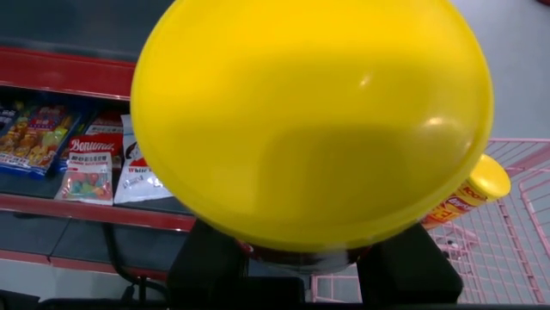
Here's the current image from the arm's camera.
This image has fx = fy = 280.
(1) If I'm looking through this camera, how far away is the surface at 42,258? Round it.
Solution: The depth is 95 cm.
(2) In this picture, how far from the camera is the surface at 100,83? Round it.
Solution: Looks like 29 cm.
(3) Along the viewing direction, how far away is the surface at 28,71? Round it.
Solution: That's 29 cm.
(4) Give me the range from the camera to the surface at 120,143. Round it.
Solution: Close to 67 cm.
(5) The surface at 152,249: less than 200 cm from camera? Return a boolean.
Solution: True
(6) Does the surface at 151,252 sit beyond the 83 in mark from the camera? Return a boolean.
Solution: False
